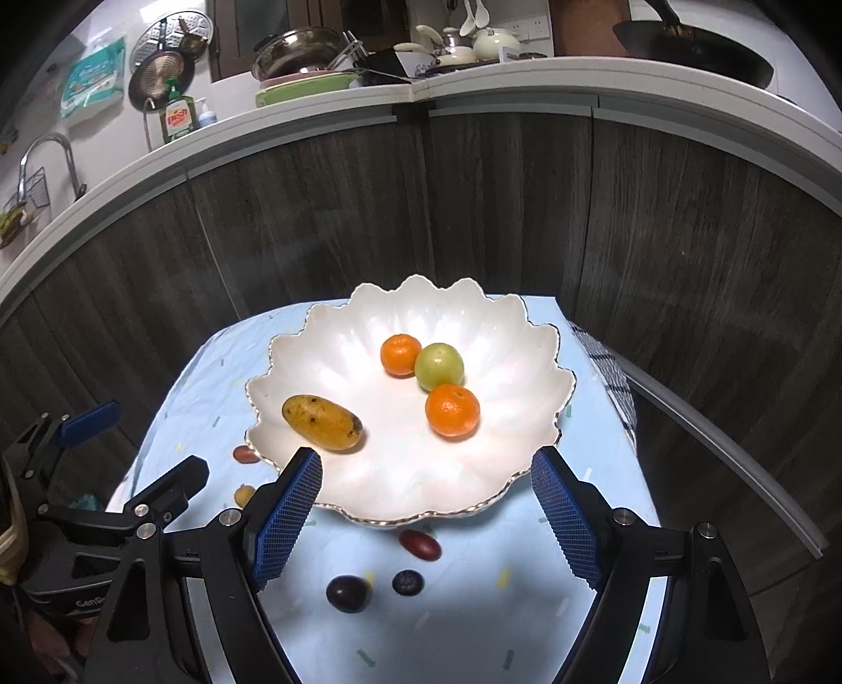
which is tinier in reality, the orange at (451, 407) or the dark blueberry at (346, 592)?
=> the dark blueberry
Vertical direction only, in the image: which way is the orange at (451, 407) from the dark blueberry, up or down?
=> up
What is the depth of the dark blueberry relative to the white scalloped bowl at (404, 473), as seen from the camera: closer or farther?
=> closer
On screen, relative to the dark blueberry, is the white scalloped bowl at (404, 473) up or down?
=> up
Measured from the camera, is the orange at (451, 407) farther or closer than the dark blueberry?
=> farther
